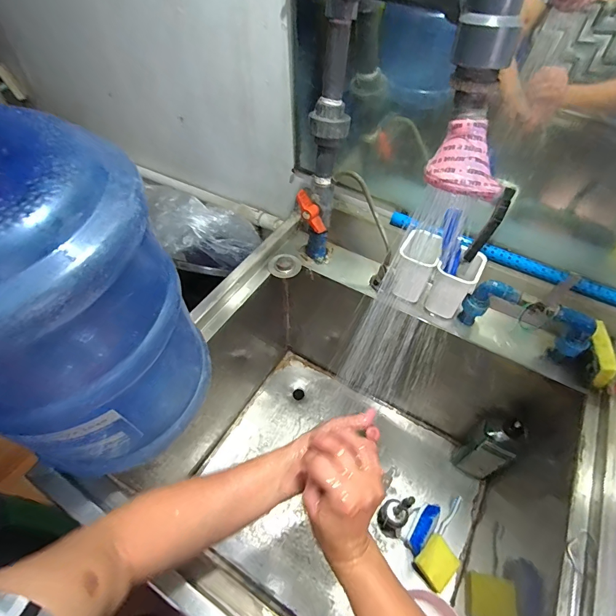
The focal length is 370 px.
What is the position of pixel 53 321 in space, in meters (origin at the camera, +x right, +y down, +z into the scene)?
(-0.174, 0.009, 0.252)

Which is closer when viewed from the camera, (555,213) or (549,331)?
(549,331)

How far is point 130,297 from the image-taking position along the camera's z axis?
313 millimetres

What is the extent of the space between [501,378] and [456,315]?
1.586 feet

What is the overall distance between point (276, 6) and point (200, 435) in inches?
37.25

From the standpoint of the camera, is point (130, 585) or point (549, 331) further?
point (549, 331)

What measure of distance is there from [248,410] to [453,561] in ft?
1.929

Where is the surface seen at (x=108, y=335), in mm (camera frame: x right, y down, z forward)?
(-168, 23, 311)

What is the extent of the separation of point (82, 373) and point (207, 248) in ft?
2.117

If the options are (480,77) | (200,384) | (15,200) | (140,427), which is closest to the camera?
(15,200)

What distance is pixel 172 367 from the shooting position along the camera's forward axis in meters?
0.427

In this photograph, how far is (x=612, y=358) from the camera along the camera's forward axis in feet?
1.955

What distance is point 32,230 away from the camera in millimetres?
242

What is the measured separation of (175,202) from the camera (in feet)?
3.051

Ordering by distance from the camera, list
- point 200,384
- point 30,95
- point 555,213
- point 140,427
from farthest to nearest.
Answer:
point 30,95, point 555,213, point 200,384, point 140,427

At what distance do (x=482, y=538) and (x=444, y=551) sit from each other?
120 mm

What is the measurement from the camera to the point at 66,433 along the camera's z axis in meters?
0.366

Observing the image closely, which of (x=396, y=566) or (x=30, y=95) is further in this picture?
(x=30, y=95)

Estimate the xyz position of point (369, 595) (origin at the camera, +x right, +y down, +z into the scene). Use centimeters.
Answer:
(5.8, 26.8, 34.4)

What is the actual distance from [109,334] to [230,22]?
0.729 m

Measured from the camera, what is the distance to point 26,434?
34.9 centimetres

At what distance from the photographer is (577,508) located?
0.520 m

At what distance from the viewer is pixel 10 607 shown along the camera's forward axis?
0.718ft
